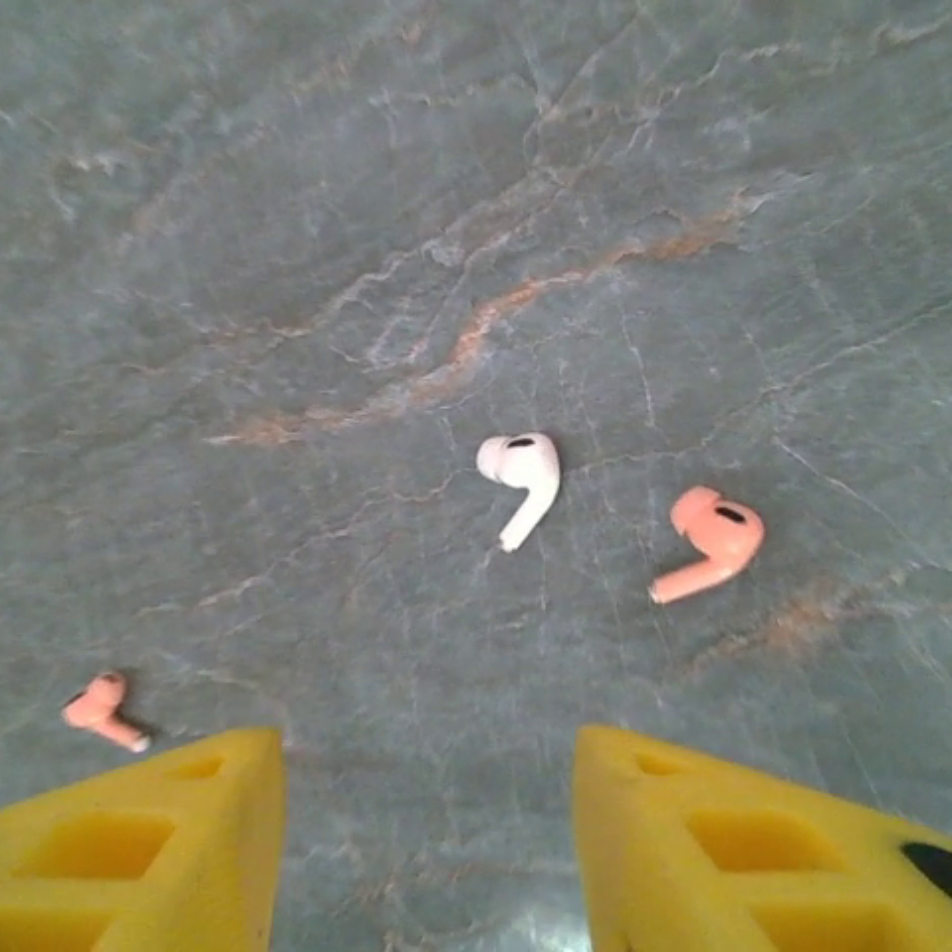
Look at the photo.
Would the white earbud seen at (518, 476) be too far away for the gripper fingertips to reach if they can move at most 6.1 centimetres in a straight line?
Yes.

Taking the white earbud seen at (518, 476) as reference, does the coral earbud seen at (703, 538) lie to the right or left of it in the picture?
Right.

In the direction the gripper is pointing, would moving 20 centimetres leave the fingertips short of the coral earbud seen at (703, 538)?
No.

